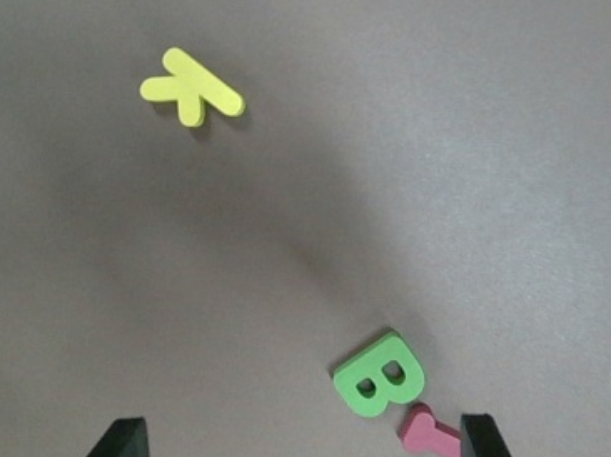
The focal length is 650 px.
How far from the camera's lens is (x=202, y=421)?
255 millimetres

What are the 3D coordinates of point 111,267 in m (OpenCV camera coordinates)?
(-0.073, 0.015, 0.250)

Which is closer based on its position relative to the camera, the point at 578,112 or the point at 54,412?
the point at 578,112

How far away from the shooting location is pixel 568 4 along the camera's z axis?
227 millimetres

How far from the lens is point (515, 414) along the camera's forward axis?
247 mm

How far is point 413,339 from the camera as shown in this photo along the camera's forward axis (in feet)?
0.807

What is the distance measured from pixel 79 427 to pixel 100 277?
2.37 inches

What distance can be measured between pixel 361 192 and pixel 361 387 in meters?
0.075

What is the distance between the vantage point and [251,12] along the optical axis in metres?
0.235

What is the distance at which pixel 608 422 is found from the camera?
0.245 metres

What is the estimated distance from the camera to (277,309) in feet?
0.814

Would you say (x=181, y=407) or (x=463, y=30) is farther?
(x=181, y=407)

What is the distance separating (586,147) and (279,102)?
4.55 inches

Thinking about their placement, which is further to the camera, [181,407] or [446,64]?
[181,407]

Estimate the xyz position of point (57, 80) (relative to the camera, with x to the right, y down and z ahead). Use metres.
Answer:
(-0.092, -0.055, 0.243)

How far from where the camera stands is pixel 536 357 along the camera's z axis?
244mm

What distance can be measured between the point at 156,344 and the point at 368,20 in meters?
0.146

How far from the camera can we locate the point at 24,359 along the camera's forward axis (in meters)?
0.257

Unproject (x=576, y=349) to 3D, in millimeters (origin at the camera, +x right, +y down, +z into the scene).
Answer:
(104, 46, 242)

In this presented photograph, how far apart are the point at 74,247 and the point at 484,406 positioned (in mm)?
168

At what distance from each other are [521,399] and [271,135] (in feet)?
0.455
